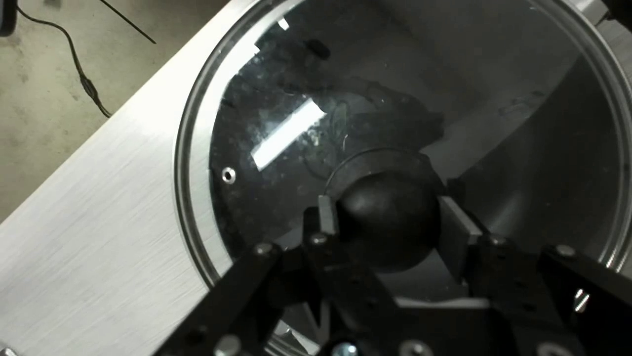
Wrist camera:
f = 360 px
* **farther-by the spot at pixel [161, 167] vs the spot at pixel [335, 248]:** 9.3 inches
* **how much farther the spot at pixel [112, 304] is than the spot at pixel [224, 294]:** 12.5 inches
* **camera-to-spot at pixel [393, 180] distance:** 6.5 inches
* **depth of the spot at pixel [406, 134]:** 8.5 inches
* **the spot at pixel [600, 143] z distance from camera:** 7.8 inches
